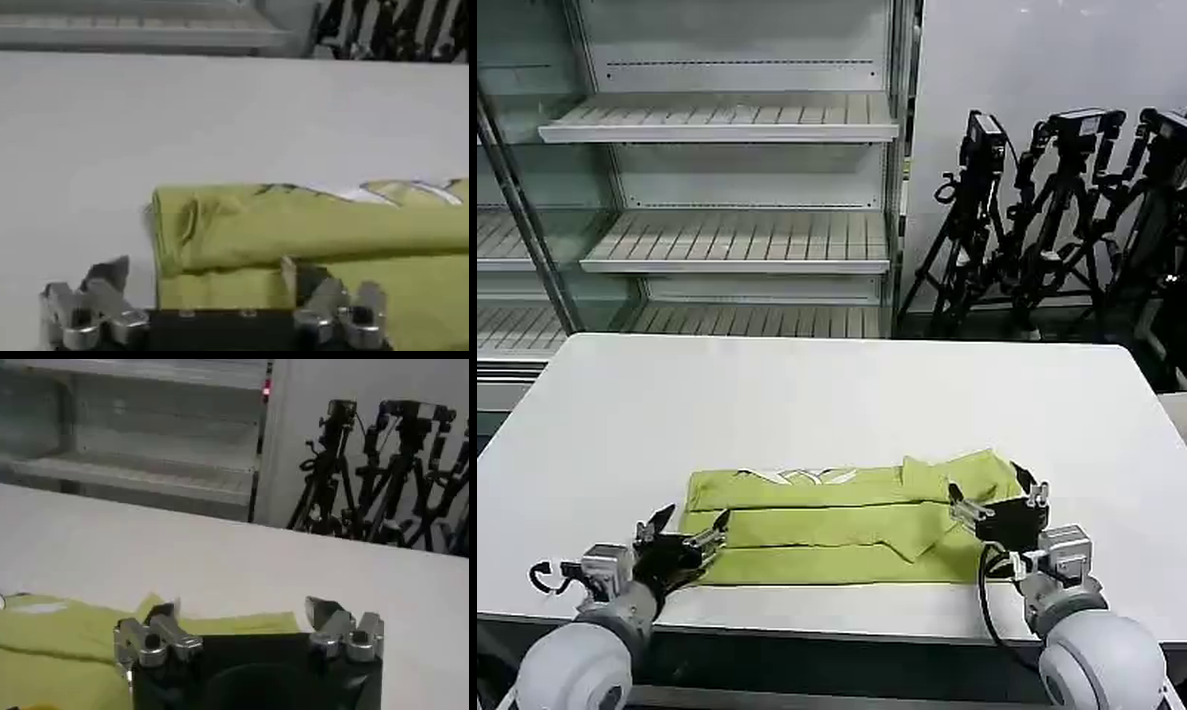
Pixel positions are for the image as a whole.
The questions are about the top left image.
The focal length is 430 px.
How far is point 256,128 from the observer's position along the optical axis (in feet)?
1.329

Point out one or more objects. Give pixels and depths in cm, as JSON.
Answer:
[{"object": "shirt", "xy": [376, 246], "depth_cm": 26.4}]

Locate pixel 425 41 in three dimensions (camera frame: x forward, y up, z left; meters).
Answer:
(1.302, 0.390, -0.551)

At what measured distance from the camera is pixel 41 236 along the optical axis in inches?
9.42

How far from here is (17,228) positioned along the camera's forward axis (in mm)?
242

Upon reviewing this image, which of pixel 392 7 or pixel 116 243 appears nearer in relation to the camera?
pixel 116 243

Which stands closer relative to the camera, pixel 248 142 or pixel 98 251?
pixel 98 251

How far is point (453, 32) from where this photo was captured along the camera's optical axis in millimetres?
1438

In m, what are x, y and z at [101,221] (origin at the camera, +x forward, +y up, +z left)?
(0.259, -0.029, 0.083)

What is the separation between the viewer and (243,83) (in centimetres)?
51.9

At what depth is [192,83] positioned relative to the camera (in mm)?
503

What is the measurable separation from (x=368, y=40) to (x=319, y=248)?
1.041 meters

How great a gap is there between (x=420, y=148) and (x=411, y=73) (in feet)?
0.851

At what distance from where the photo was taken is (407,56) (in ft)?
4.192

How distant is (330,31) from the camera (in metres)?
1.284

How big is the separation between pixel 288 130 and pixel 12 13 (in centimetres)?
94.1

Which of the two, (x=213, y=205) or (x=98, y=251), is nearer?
(x=98, y=251)

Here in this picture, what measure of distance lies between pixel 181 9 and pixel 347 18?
0.466 meters
